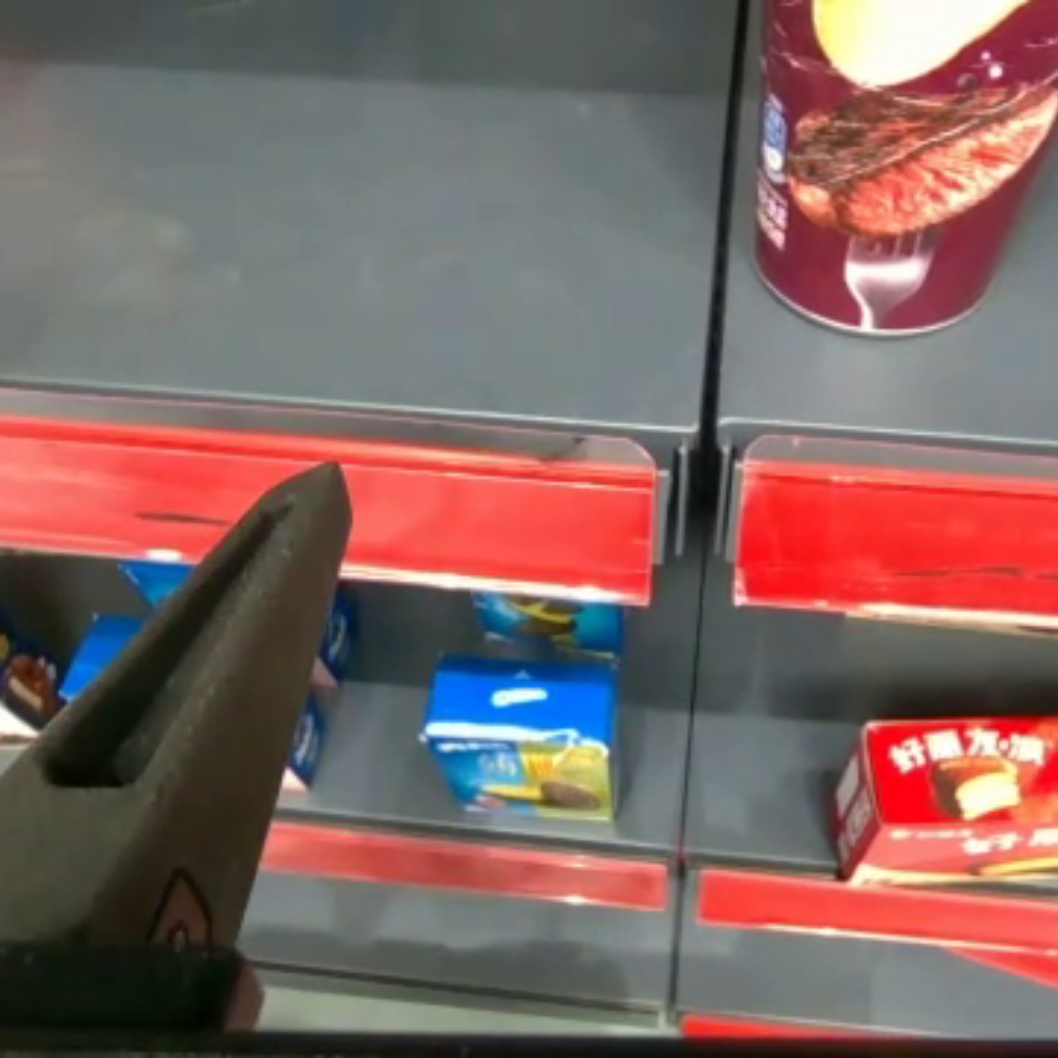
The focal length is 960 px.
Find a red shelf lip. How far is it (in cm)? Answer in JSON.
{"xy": [498, 518], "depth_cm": 24.1}
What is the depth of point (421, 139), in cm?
29.5
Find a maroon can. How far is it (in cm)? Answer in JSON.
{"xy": [915, 86], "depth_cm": 19.3}
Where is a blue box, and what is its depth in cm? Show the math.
Location: (518, 730)
Edges: (424, 735), (612, 741)
Apparent size = √((612 - 424)² + (741 - 735)²) = 188 px
True size ≈ 9.5 cm
Depth = focal length · true size / apparent size = 960 · 9.5 / 188 = 48.5 cm
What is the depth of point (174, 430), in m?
0.241
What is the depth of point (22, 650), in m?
0.574
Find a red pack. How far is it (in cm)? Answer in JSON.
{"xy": [974, 797], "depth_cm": 47.0}
